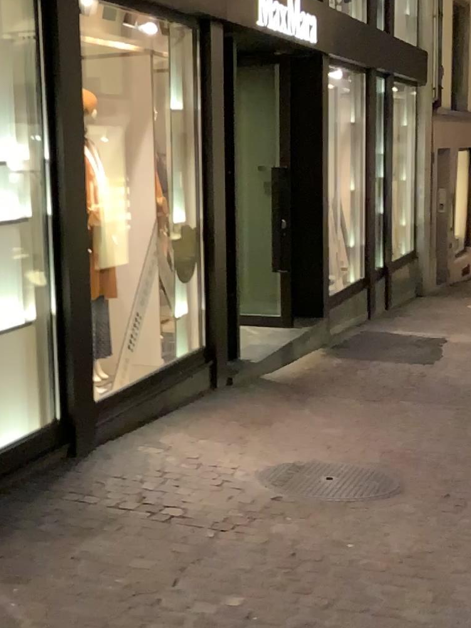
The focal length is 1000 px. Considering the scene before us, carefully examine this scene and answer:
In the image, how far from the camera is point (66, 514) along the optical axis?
4.36 m

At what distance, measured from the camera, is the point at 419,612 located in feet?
11.2

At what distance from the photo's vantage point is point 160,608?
339 centimetres

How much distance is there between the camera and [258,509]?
177 inches

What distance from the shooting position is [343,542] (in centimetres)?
409
